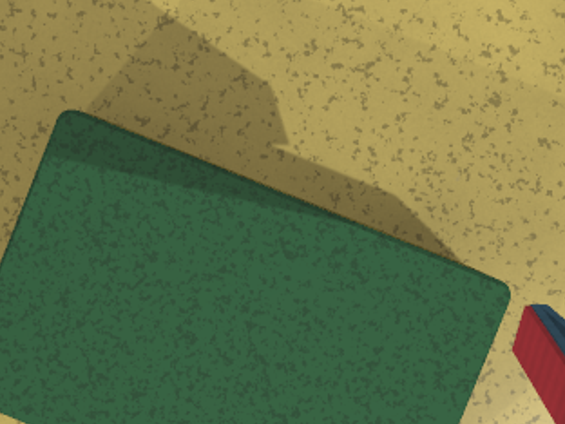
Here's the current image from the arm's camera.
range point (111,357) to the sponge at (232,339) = 2.8 centimeters
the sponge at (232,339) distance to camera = 16.4 centimeters
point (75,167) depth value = 15.6 centimeters
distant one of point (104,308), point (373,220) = point (373,220)
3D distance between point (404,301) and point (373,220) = 2.9 centimeters
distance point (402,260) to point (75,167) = 7.8 centimeters
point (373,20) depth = 18.5 centimeters
